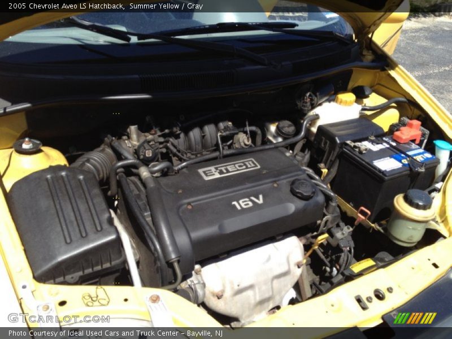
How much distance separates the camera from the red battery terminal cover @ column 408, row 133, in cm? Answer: 153 cm
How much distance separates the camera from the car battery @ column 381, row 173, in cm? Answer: 141 cm
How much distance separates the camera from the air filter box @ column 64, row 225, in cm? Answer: 117 cm
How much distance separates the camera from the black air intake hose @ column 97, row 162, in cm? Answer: 134 cm
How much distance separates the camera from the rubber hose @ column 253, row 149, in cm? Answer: 148 cm
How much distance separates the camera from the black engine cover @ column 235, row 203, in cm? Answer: 131 cm
